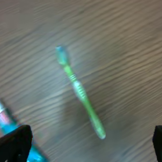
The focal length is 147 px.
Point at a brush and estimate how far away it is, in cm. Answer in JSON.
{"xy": [80, 93], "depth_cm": 26.0}
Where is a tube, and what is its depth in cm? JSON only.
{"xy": [4, 119], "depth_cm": 23.8}
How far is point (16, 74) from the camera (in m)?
0.261
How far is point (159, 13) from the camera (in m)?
0.291
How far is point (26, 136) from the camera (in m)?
0.093
